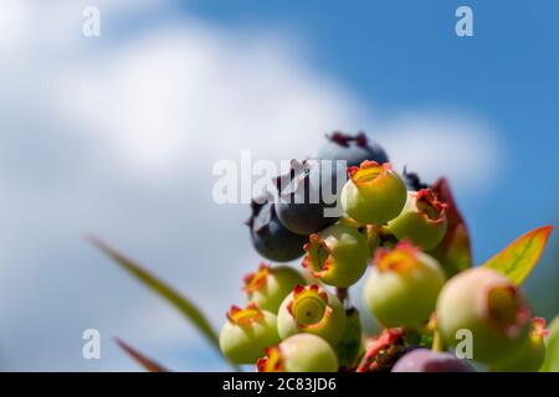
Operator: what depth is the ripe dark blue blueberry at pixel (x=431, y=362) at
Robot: Approx. 15.1 cm.
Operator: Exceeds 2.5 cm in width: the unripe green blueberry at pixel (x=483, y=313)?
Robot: No.
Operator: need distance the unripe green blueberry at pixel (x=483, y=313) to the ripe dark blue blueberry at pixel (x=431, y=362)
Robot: Approx. 1.1 cm.
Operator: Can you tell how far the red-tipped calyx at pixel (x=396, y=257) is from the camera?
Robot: Approx. 15.4 cm.
